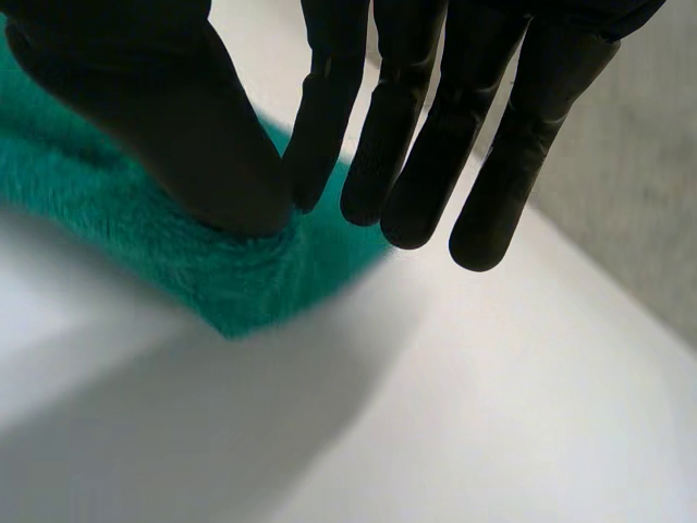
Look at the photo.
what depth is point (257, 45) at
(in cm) about 42.7 centimeters
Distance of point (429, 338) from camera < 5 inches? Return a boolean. false
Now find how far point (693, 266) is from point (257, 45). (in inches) about 22.8 inches
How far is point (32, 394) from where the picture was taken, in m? about 0.123 meters
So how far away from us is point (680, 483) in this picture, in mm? about 297 millimeters
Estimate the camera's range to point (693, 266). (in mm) about 531 millimeters
